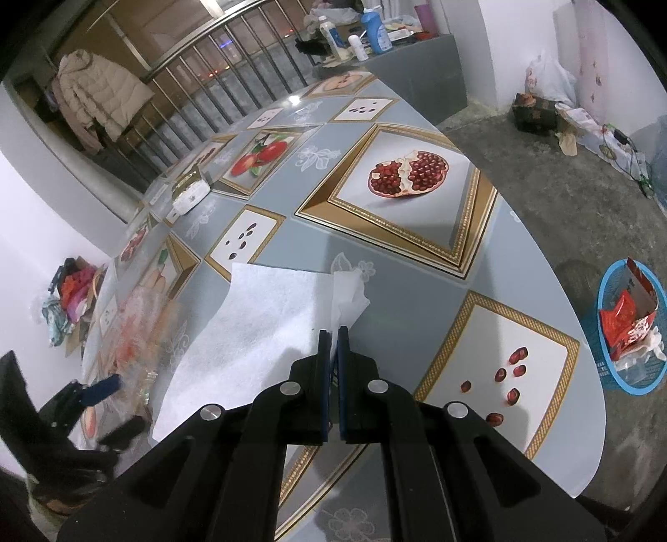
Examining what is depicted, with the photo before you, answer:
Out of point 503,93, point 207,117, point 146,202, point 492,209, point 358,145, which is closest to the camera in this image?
point 492,209

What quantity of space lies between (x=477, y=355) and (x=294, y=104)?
430 mm

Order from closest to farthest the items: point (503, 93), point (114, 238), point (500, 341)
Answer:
point (500, 341) < point (503, 93) < point (114, 238)

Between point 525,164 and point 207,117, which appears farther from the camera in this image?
point 207,117

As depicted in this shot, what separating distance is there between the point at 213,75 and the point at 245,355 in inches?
96.05

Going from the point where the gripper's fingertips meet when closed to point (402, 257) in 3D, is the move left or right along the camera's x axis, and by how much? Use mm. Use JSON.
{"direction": "right", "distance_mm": 39}

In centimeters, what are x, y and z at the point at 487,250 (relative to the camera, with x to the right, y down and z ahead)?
(8.4, -1.4, 11.9)

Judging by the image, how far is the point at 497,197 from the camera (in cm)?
13.3

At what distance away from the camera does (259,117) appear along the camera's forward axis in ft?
1.303

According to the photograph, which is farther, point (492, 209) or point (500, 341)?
point (492, 209)

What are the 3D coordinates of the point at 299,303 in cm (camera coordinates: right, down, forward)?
(-1.9, 1.6, 15.0)

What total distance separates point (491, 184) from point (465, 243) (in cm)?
5.6

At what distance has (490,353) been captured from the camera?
9.4 centimetres

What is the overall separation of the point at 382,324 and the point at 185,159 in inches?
23.93

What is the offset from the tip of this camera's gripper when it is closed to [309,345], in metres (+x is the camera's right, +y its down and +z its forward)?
(-0.013, 0.001, 0.002)

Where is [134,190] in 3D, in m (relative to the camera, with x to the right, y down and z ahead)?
(-1.312, -0.566, 1.262)

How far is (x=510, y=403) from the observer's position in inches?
3.09

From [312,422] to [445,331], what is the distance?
0.073 metres

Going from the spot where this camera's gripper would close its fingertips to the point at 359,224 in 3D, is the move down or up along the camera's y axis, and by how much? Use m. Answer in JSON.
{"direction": "up", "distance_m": 0.070}

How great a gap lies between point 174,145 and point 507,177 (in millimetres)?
2622

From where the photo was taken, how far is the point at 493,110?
2.820 feet

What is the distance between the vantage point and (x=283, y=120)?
13.03 inches

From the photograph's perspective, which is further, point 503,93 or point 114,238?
point 114,238

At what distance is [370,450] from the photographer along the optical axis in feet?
0.307

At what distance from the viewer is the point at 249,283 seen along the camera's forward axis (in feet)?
0.582

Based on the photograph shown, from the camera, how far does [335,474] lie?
0.304 feet

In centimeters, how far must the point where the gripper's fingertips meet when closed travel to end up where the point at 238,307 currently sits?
7.8
